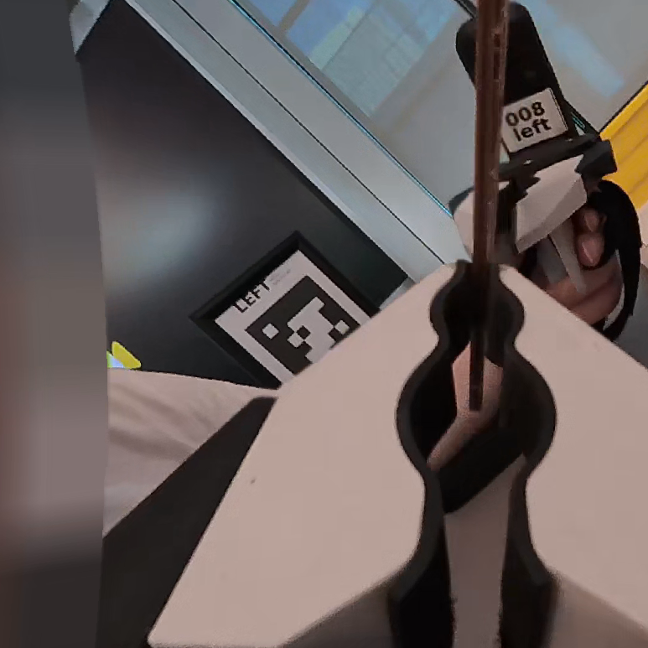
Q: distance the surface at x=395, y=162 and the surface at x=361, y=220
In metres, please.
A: Approximately 0.338 m.
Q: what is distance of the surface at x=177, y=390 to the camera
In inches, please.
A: Approximately 21.5 in.
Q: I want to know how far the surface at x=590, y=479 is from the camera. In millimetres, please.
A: Approximately 76 mm.
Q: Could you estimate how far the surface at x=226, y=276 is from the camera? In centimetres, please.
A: Approximately 182.6 cm.
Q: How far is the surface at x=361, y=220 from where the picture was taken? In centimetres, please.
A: Approximately 306.7 cm.
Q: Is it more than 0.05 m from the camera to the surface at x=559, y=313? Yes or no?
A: Yes.
